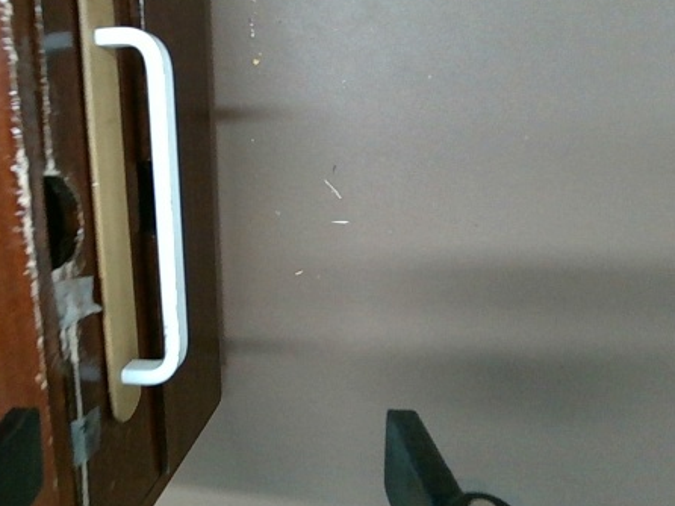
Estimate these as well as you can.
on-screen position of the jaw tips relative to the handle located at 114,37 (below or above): below
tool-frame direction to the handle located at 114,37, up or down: up
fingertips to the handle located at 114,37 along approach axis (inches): 4.0
